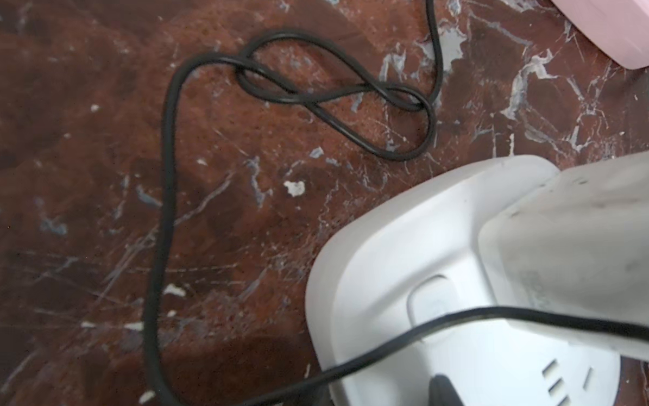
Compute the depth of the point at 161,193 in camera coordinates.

about 10.7 cm

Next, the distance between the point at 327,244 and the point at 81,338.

about 6.5 cm

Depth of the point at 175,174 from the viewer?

about 10.8 cm

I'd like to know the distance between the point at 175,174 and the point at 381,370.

about 7.4 cm

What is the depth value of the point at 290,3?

about 11.8 cm

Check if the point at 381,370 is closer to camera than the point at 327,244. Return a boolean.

true

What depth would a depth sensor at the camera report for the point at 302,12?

about 12.0 cm

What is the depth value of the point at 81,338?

about 10.2 cm

